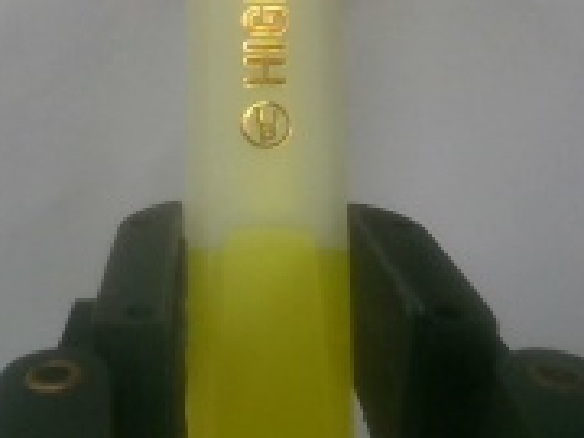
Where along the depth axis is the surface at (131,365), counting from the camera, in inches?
The camera is 2.8 in from the surface at (131,365).

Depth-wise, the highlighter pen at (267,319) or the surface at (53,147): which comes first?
It looks like the highlighter pen at (267,319) is nearer.

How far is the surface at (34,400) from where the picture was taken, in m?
Estimated at 0.062 m.

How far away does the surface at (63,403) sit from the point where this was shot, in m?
Somewhere near 0.062 m.

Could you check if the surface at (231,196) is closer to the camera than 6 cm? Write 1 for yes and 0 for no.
0

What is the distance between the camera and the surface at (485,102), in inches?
Somewhere near 7.7 in.

